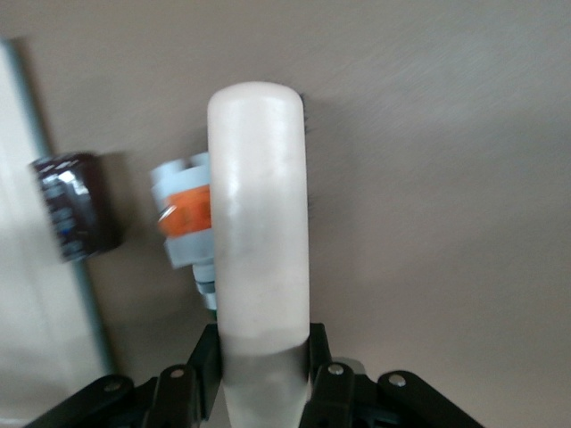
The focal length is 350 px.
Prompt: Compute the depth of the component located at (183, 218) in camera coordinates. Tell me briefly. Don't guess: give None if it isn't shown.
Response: 156mm, roughly.

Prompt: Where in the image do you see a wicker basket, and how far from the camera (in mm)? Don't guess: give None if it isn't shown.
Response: None

